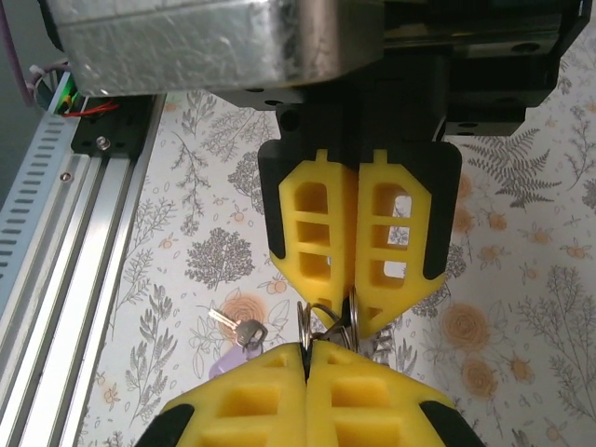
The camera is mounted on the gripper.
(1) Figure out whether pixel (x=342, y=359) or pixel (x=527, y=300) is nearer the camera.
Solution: pixel (x=342, y=359)
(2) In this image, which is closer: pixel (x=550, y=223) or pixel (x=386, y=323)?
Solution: pixel (x=386, y=323)
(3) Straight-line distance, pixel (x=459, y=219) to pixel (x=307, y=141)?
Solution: 301 millimeters
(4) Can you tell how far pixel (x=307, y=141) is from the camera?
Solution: 108 millimeters
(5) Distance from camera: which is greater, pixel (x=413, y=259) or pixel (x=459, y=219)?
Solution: pixel (x=459, y=219)
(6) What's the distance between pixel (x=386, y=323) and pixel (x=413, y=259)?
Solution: 25 millimeters
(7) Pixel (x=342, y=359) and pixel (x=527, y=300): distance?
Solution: 321 millimeters
